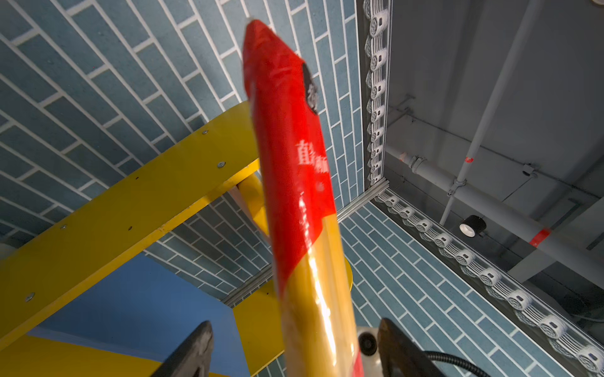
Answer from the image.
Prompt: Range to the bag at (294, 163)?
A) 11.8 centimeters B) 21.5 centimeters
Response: A)

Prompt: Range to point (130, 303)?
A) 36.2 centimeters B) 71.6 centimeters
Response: A)

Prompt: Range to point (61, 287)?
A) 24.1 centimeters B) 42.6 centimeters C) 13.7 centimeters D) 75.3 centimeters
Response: A)

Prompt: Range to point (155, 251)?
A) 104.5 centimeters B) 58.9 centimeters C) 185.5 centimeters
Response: B)

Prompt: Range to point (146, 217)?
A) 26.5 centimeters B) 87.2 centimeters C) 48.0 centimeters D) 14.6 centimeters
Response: A)

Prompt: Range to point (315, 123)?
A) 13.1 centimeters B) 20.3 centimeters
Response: A)

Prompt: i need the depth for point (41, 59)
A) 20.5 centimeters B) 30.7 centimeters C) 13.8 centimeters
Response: B)

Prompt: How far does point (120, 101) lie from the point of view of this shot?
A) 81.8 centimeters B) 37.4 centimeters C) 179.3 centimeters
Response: B)

